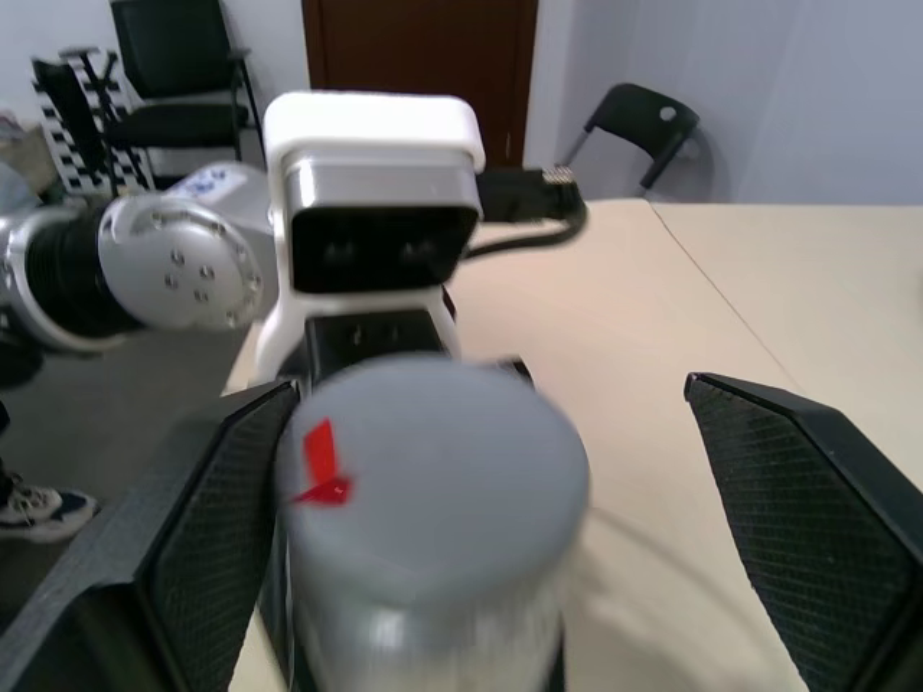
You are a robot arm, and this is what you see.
Could you tell me the width of the round grey lid? Answer: ~0.045 meters
Estimate the camera's range to the round grey lid. Answer: ~0.078 meters
